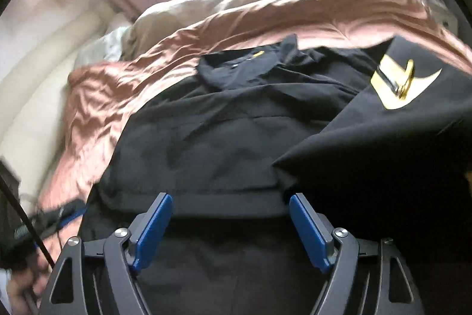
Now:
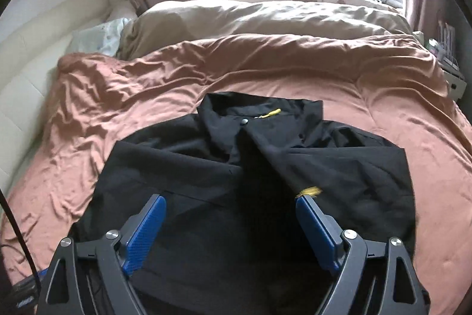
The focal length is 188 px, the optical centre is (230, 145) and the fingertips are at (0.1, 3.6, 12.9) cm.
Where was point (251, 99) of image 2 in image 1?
[239, 52]
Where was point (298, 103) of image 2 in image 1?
[278, 43]
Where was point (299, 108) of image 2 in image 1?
[279, 46]
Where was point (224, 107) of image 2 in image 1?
[217, 63]
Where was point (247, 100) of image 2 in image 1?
[236, 54]
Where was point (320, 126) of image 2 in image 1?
[295, 49]
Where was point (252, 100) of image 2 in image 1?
[240, 52]
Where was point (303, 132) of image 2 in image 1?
[282, 57]
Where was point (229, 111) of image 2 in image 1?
[222, 65]
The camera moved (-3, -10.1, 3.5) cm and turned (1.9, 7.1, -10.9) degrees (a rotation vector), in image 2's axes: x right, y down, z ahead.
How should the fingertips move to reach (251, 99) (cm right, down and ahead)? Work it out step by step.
Match in image 1: (239, 52)
Lens distortion: too large to triangulate
Depth by eye ≈ 35.5 cm
Right of the camera ≈ 4.1 cm
Down from the camera ≈ -8.8 cm
Offset = (right, down, depth) - fingertips = (4.1, -8.8, 35.5) - (0.1, 3.6, 12.9) = (4.0, -12.4, 22.6) cm
Is that point where the fingertips would close? no
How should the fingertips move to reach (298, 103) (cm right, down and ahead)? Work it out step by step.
Match in image 1: (278, 43)
Lens distortion: too large to triangulate
Depth by eye ≈ 31.8 cm
Right of the camera ≈ 12.4 cm
Down from the camera ≈ -7.5 cm
Offset = (right, down, depth) - fingertips = (12.4, -7.5, 31.8) - (0.1, 3.6, 12.9) = (12.3, -11.1, 18.9) cm
Is that point where the fingertips would close? no
